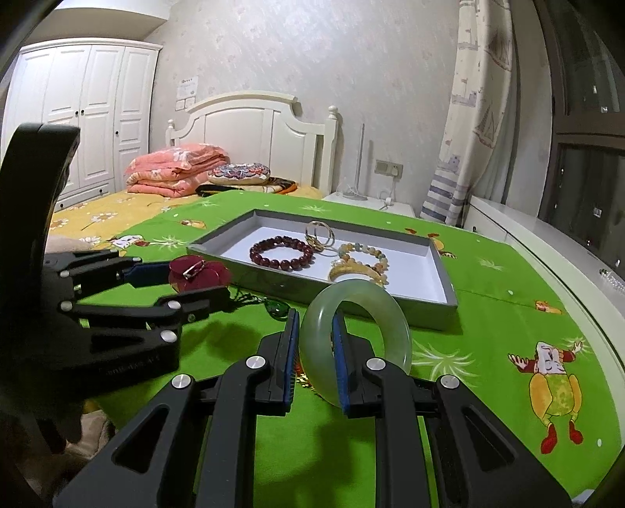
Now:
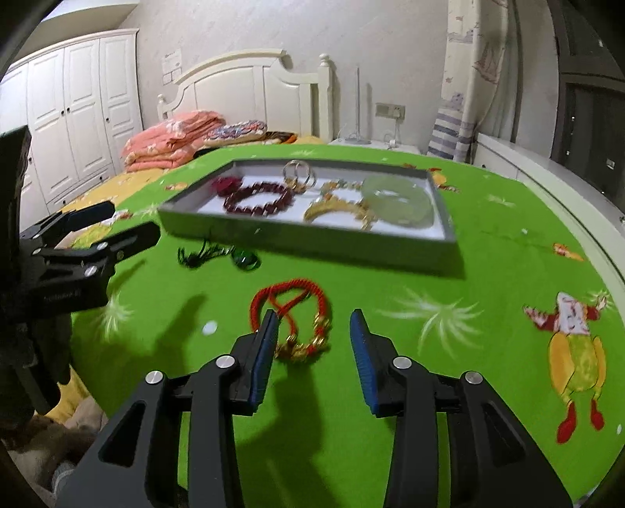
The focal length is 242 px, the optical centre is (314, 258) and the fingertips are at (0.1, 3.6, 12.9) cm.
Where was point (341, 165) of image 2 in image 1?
[355, 228]
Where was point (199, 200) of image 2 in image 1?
[222, 244]
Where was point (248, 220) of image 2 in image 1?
[276, 273]
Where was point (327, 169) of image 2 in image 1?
[342, 230]
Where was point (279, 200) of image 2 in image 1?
[303, 257]
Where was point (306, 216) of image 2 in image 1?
[329, 276]
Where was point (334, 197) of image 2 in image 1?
[352, 259]
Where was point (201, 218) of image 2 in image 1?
[233, 265]
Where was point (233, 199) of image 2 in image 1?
[258, 249]
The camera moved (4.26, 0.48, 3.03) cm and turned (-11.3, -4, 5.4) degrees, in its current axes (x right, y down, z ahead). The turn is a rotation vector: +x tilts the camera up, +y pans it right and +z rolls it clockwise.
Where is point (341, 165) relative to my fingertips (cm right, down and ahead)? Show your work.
Match in image 1: (355, 228)
Lens distortion: small
Corrected for the turn = (355, 228) rotated by (11.3, 4, -5.4) degrees = (369, 172)
Disparity in x = 369 - 341 = 28 px
Pixels from centre = 369 - 314 = 55 px
Depth = (focal length * move right - pixels from centre * move ahead) / disparity = (242 * 4.26 - 55 * 3.03) / 28 = (1030.92 - 166.65) / 28 = 864.27 / 28 = 30.9 cm
Right of the camera ~ 3.7 cm
Down from the camera ~ -12.5 cm
Offset = (right, down, depth) - fingertips = (3.7, -12.5, 30.9) - (0.1, 3.6, 12.9) = (3.6, -16.1, 18.0) cm
Between the fingers? no
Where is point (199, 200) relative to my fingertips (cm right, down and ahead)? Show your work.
Match in image 1: (222, 244)
Lens distortion: too large to triangulate
Estimated depth ~ 28.6 cm
Right of the camera ~ -15.1 cm
Down from the camera ~ -7.6 cm
Offset = (right, down, depth) - fingertips = (-15.1, -7.6, 28.6) - (0.1, 3.6, 12.9) = (-15.2, -11.2, 15.7) cm
Between the fingers? no
